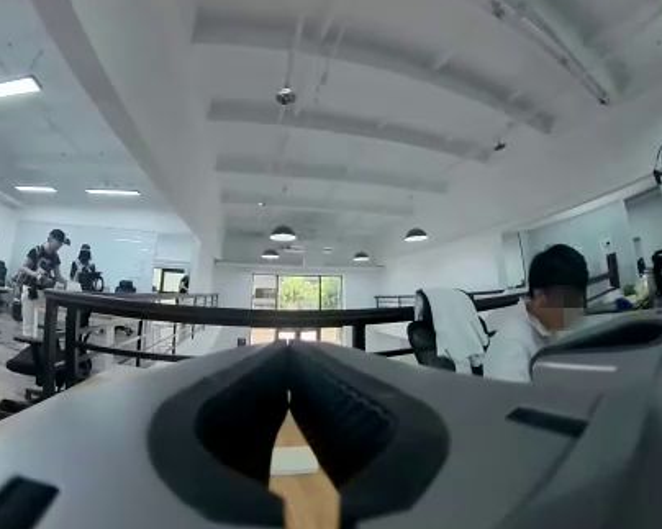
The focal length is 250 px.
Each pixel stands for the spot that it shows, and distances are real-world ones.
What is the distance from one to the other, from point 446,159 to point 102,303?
5815 millimetres

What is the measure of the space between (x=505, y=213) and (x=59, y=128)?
350.92 inches

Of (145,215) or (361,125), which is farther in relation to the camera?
(145,215)

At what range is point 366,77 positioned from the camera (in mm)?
2663

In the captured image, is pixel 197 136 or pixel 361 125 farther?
pixel 361 125

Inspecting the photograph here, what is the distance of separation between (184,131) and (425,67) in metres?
3.082

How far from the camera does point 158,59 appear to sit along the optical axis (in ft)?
3.959

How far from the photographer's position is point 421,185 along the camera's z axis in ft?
18.695

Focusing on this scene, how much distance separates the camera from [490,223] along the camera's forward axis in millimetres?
5170

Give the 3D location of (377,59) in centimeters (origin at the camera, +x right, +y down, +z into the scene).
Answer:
(63.2, -225.4, 222.8)

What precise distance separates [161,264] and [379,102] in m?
5.334

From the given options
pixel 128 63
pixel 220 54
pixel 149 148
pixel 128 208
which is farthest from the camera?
pixel 128 208

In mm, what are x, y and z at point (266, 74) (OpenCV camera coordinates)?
(-745, -2397, 2470)

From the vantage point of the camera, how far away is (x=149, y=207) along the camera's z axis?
14.468ft

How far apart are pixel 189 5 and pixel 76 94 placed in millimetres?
2244

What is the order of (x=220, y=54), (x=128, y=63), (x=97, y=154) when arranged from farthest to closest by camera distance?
(x=97, y=154) > (x=220, y=54) > (x=128, y=63)

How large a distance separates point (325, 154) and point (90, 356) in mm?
4667

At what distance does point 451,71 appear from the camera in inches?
98.37

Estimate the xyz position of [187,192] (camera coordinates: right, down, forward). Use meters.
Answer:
(-1.925, -0.936, 2.867)

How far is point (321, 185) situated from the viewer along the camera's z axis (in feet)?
17.822

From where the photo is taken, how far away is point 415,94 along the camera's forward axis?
2997 mm

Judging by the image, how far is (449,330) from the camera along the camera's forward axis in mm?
1094

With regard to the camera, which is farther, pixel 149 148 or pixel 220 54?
pixel 220 54
